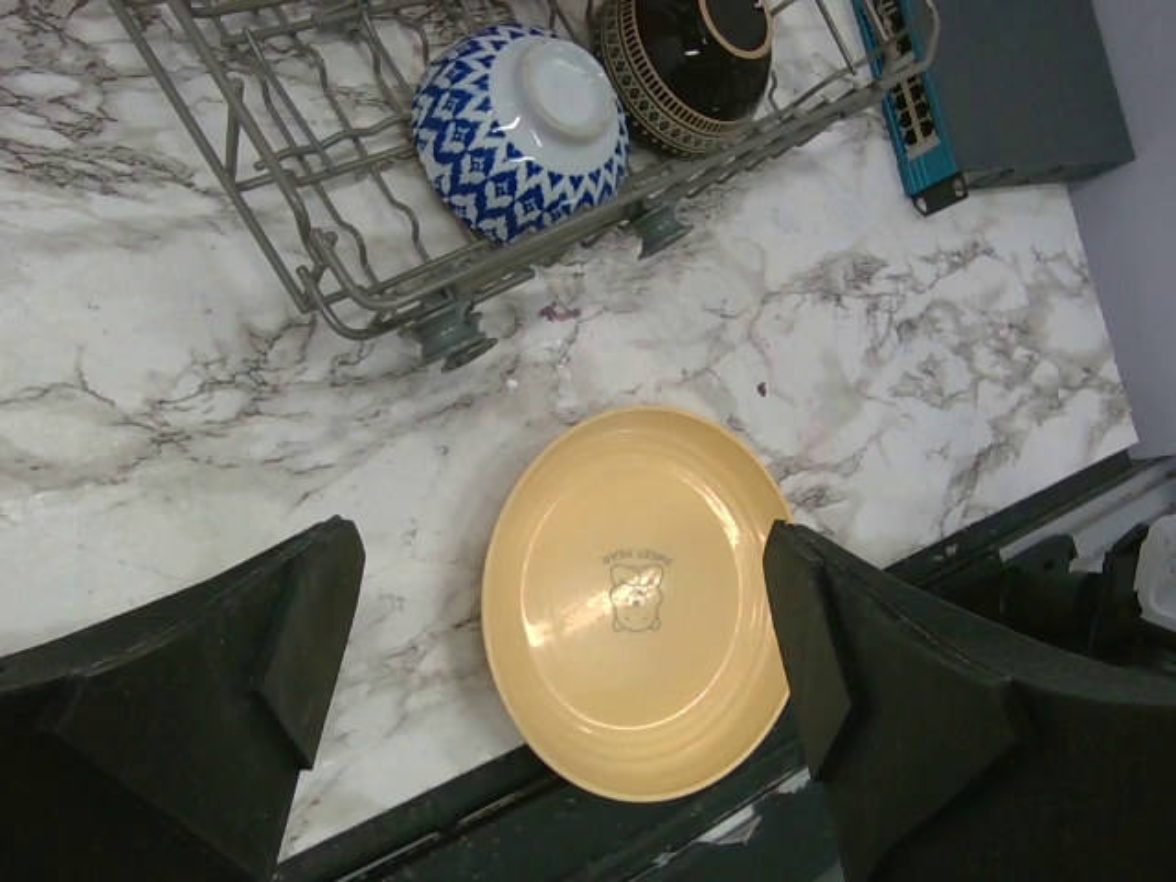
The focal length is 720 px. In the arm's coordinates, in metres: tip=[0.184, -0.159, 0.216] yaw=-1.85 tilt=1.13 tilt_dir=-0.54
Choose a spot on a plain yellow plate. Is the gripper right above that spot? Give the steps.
Plain yellow plate: pixel (634, 653)
Where the gripper would land: (363, 566)
Gap right in the image: about 0.142 m
Gap up in the image: about -0.043 m
Image right, in the arm's axes = (cos(yaw), sin(yaw)) = (cos(-1.85), sin(-1.85)) = (-0.276, -0.961)
Image up, in the arm's axes = (-sin(yaw), cos(yaw)) = (0.961, -0.276)
Move = gap right * image right + gap up * image up = 0.142 * (-0.276, -0.961) + (-0.043) * (0.961, -0.276) = (-0.081, -0.125) m
Goal = tip + move = (0.184, -0.159) + (-0.081, -0.125) = (0.103, -0.284) m
Distance to move = sqrt((-0.081)^2 + (-0.125)^2) = 0.149 m
Lined up (within 0.02 m)? 0.149 >= 0.02, so no
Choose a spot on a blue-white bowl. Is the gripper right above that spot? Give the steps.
Blue-white bowl: pixel (520, 133)
Where the gripper would land: (363, 566)
Gap right in the image: about 0.046 m
Gap up in the image: about 0.195 m
Image right, in the arm's axes = (cos(yaw), sin(yaw)) = (cos(-1.85), sin(-1.85)) = (-0.276, -0.961)
Image up, in the arm's axes = (-sin(yaw), cos(yaw)) = (0.961, -0.276)
Move = gap right * image right + gap up * image up = 0.046 * (-0.276, -0.961) + 0.195 * (0.961, -0.276) = (0.175, -0.098) m
Goal = tip + move = (0.184, -0.159) + (0.175, -0.098) = (0.359, -0.257) m
Distance to move = sqrt(0.175^2 + (-0.098)^2) = 0.201 m
Lined up (within 0.02 m)? 0.201 >= 0.02, so no
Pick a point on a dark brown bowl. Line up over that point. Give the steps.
Dark brown bowl: pixel (688, 63)
Where the gripper would land: (363, 566)
Gap right in the image: about 0.142 m
Gap up in the image: about 0.270 m
Image right, in the arm's axes = (cos(yaw), sin(yaw)) = (cos(-1.85), sin(-1.85)) = (-0.276, -0.961)
Image up, in the arm's axes = (-sin(yaw), cos(yaw)) = (0.961, -0.276)
Move = gap right * image right + gap up * image up = 0.142 * (-0.276, -0.961) + 0.270 * (0.961, -0.276) = (0.220, -0.211) m
Goal = tip + move = (0.184, -0.159) + (0.220, -0.211) = (0.404, -0.370) m
Distance to move = sqrt(0.220^2 + (-0.211)^2) = 0.305 m
Lined up to begin with (within 0.02 m)? 0.305 >= 0.02, so no
